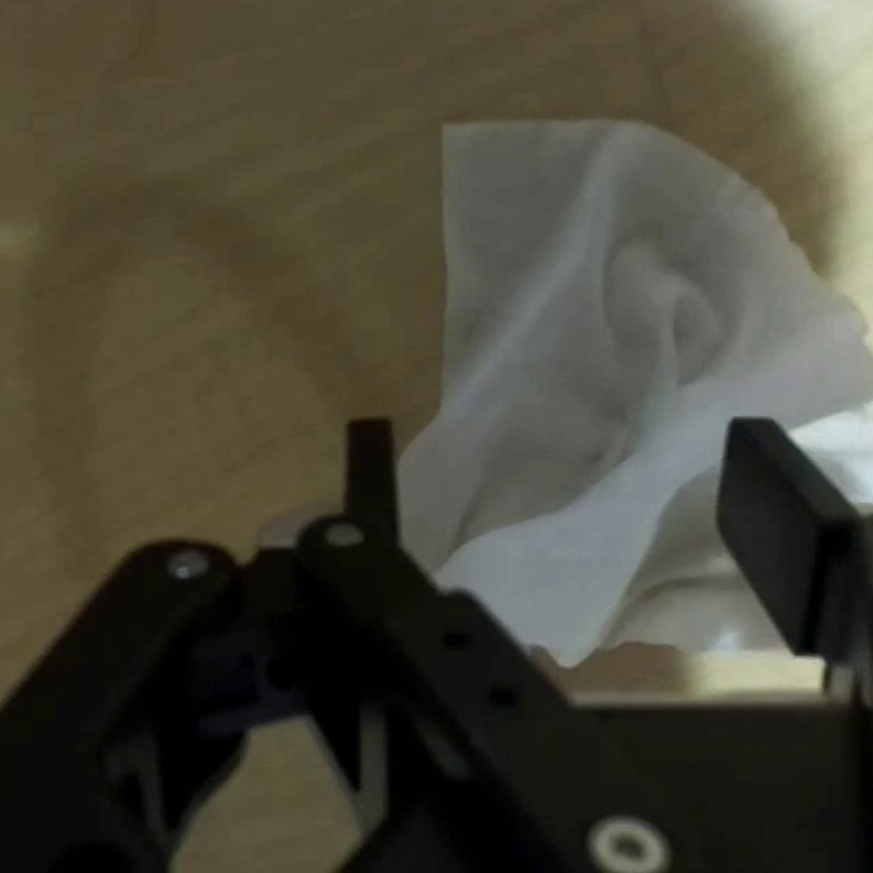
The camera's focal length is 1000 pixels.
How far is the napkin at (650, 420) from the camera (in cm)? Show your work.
Physical size ~ 10.4 cm
Endpoints: (646, 126), (654, 645)
Apparent size = sqrt((654 - 646)**2 + (645 - 126)**2) = 519 px
Depth = focal length * physical size / apparent size = 1000 * 10.4 / 519 = 20.0 cm
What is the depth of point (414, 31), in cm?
18.8
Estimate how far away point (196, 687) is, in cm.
10.9
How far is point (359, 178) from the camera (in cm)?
19.7
